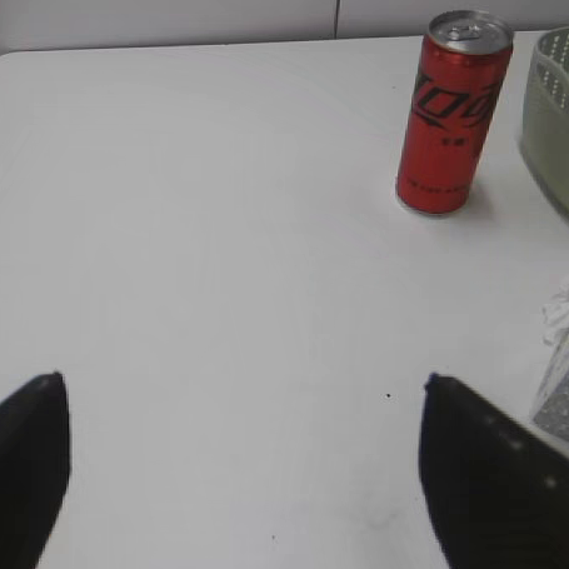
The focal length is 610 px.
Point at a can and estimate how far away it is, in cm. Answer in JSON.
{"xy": [467, 49], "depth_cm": 40.7}
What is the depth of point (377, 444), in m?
0.358
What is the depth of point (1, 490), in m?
0.091
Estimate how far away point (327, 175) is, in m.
0.525
